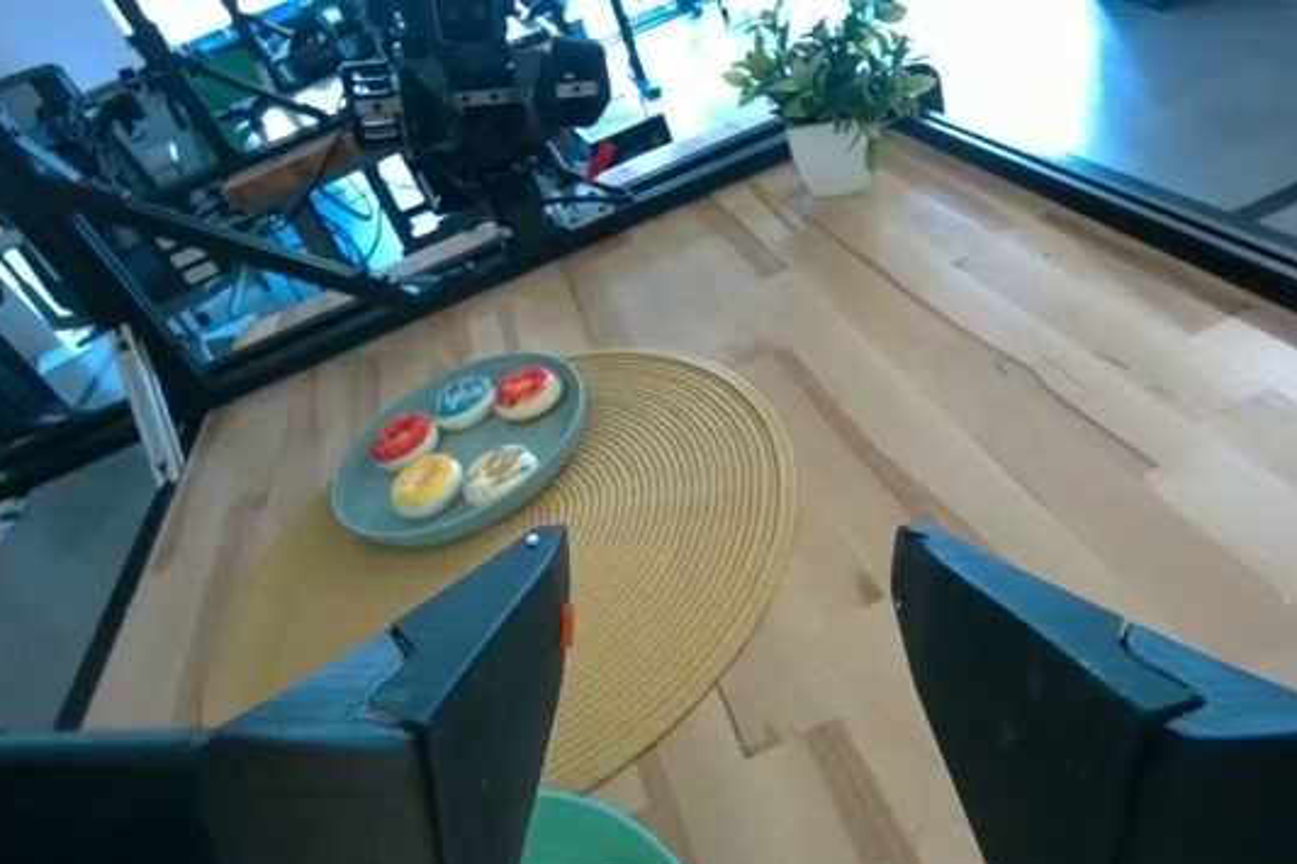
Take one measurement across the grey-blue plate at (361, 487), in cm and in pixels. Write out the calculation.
True size ~ 18.1 cm
Opposite edges: (336, 515), (582, 392)
Size in the image = sqrt((582 - 336)**2 + (515 - 392)**2) = 275 px
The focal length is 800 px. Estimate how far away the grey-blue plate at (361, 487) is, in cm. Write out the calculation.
Depth = focal length * true size / size in the image = 800 * 18.1 / 275 = 52.7 cm
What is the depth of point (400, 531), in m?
0.481
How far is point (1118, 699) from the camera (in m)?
0.063
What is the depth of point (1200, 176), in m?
2.062
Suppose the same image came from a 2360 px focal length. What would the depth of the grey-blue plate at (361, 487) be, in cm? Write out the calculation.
Depth = focal length * true size / size in the image = 2360 * 18.1 / 275 = 155.3 cm
